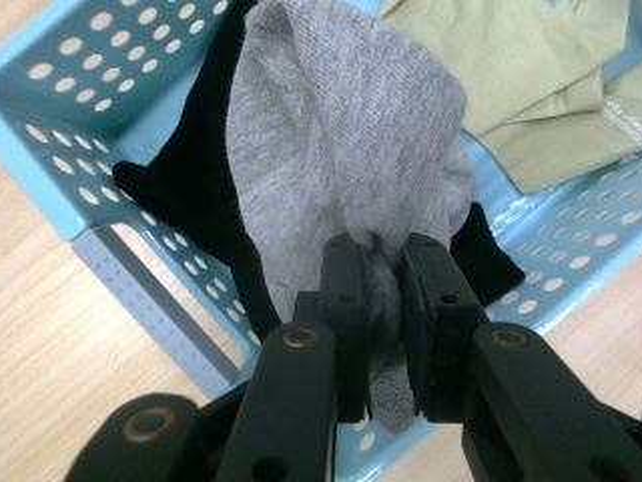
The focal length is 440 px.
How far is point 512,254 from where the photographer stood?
23.3 cm

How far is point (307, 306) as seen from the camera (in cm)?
8.7

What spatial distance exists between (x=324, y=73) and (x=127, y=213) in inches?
5.07

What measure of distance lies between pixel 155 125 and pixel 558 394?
0.766 feet

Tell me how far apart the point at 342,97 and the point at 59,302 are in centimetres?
22.0

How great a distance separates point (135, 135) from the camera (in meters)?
0.24

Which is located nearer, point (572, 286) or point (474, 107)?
point (572, 286)

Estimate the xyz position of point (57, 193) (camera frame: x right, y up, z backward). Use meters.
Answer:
(-0.095, 0.017, -0.160)

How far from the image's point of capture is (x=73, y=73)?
7.19 inches

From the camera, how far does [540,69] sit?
8.98 inches

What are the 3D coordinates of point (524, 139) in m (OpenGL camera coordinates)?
(0.115, 0.057, -0.241)

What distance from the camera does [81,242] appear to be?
0.16 m

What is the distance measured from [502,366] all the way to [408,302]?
0.107 feet

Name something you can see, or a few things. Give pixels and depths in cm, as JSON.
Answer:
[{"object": "olive cloth", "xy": [556, 91], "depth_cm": 23.0}, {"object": "black garment", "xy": [185, 189], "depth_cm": 21.3}, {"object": "grey sock", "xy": [346, 151], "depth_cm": 9.8}]

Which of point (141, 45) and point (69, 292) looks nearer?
point (141, 45)

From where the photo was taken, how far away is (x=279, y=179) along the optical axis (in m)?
0.13

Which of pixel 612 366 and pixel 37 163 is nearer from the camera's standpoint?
pixel 37 163

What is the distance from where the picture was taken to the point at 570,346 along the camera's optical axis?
0.850ft
